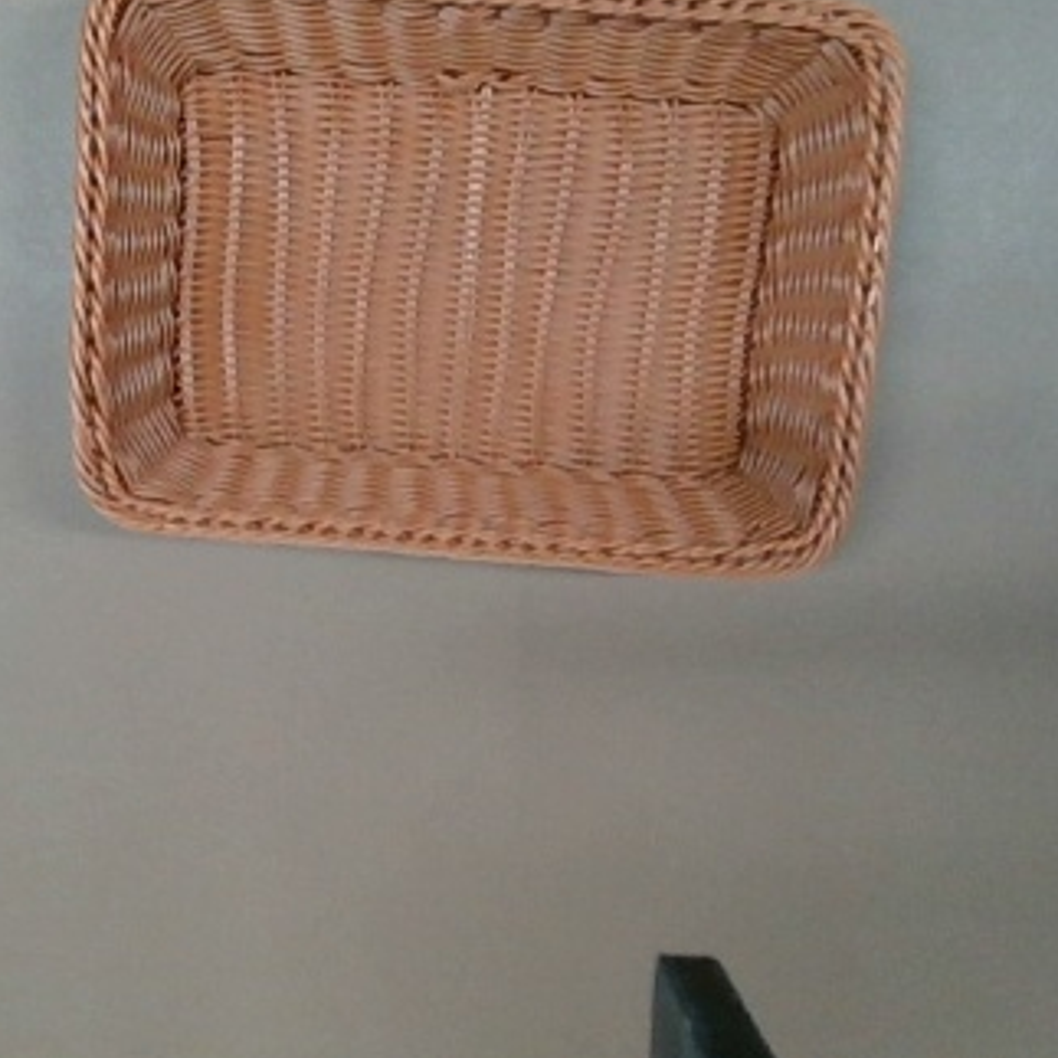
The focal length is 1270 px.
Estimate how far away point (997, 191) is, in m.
0.59
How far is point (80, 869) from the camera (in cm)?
65.6
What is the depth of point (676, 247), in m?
0.59
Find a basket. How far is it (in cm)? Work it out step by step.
Location: (129, 371)
Opposite edges: (77, 231), (884, 298)
Size in pixels = sqrt((884 - 77)^2 + (298 - 231)^2) = 810 px
True size ≈ 34.3 cm
Depth = focal length * true size / size in pixels = 1270 * 34.3 / 810 = 53.8 cm
